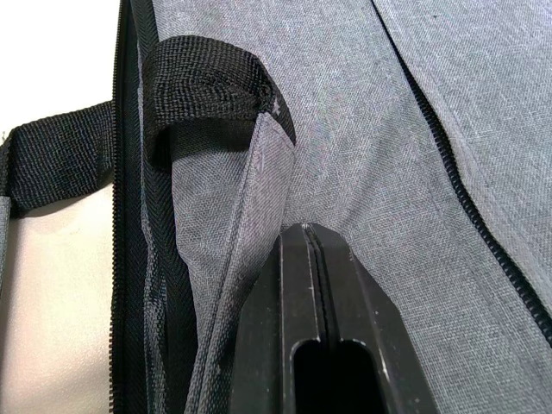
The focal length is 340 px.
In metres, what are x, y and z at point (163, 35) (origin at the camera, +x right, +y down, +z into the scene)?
(-0.043, -0.065, 0.128)

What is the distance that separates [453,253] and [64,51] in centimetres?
16.5

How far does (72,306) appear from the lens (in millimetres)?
104

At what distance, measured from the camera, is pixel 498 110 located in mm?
104

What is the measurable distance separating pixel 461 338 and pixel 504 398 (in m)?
0.014

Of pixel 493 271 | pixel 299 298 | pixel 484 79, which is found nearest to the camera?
pixel 299 298

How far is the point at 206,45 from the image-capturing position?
9.9 centimetres

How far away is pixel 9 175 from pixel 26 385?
0.222ft

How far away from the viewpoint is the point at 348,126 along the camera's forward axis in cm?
10.8

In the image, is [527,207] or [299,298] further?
[527,207]

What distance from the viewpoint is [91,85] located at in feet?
0.444

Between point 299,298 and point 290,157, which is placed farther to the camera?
point 290,157

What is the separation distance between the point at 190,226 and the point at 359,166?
5.4cm

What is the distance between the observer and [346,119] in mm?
110

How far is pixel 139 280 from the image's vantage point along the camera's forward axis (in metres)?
0.099

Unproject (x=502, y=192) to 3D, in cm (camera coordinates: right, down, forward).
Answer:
(6.3, -0.3, 9.2)

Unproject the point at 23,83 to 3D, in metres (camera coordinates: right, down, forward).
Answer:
(-0.101, -0.049, 0.133)

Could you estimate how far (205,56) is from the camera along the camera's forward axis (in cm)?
9.8

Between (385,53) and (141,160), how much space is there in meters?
0.095

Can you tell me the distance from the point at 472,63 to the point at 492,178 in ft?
0.147

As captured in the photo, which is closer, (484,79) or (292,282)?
(292,282)

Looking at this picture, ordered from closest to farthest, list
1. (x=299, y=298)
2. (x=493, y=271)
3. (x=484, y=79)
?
(x=299, y=298) → (x=493, y=271) → (x=484, y=79)

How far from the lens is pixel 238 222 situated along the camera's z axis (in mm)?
82
